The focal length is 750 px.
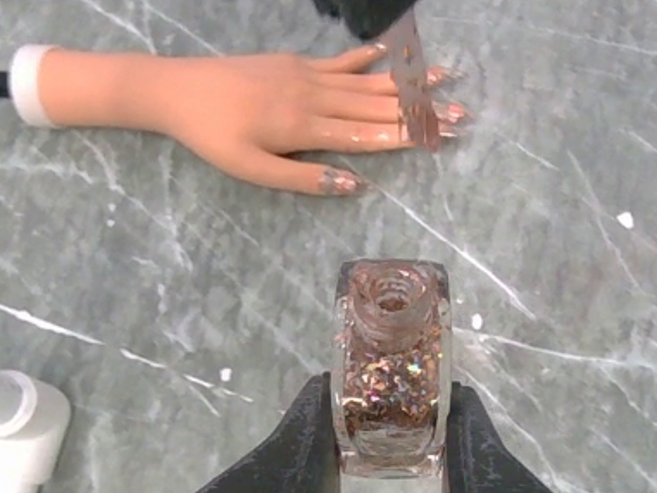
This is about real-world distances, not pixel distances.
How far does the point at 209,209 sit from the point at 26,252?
0.367ft

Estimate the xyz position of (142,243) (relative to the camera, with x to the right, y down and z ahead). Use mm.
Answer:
(-108, 0, 463)

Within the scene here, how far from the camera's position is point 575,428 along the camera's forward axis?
37.7 centimetres

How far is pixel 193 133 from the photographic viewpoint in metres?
0.45

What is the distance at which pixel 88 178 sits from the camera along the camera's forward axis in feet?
1.60

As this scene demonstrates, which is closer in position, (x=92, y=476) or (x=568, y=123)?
(x=92, y=476)

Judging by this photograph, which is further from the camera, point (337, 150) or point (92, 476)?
point (337, 150)

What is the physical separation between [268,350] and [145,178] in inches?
5.42

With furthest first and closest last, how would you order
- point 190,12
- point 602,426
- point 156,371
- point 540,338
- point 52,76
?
point 190,12, point 52,76, point 156,371, point 540,338, point 602,426

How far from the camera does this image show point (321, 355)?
1.370ft

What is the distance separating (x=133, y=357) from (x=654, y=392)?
0.29 metres

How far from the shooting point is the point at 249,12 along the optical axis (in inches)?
20.33

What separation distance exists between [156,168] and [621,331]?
295 mm

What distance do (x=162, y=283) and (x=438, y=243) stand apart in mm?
162

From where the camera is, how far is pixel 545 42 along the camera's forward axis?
0.47 m

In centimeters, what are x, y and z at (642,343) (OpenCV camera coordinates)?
(17.3, 5.3, 38.8)

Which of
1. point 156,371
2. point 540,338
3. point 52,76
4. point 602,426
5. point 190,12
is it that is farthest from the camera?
point 190,12

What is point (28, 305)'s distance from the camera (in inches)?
18.11

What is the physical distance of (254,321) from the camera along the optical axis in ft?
1.42

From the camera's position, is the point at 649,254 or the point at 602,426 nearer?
the point at 602,426

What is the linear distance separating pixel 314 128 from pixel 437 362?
0.33 metres

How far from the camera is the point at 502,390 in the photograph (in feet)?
1.28

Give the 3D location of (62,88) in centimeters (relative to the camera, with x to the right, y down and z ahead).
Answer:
(-15.0, -8.9, 46.3)
